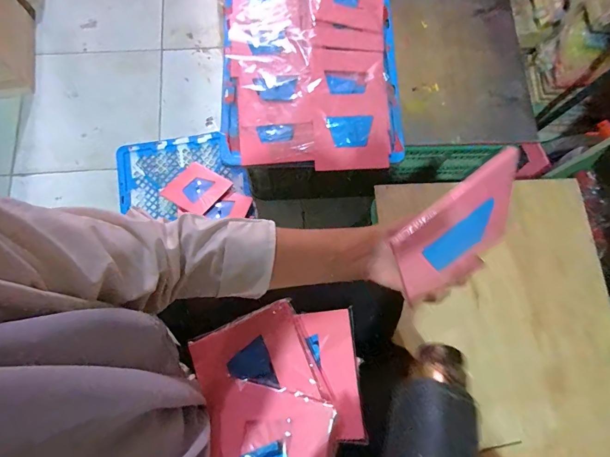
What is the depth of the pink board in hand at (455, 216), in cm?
34.4
